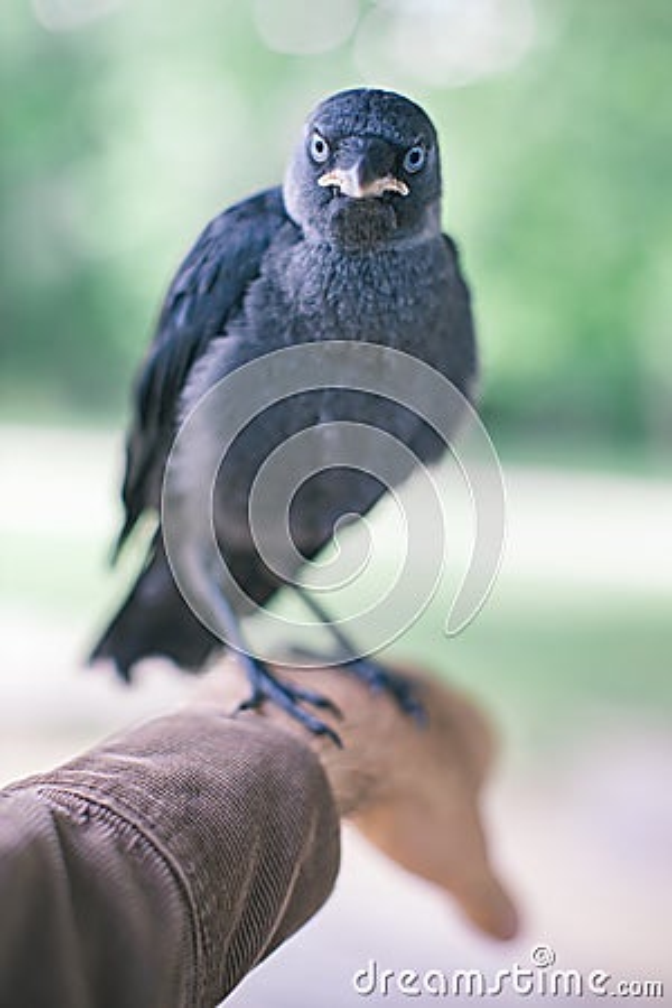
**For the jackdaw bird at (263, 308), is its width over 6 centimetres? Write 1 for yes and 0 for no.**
1

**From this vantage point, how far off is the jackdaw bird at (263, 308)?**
715 millimetres.

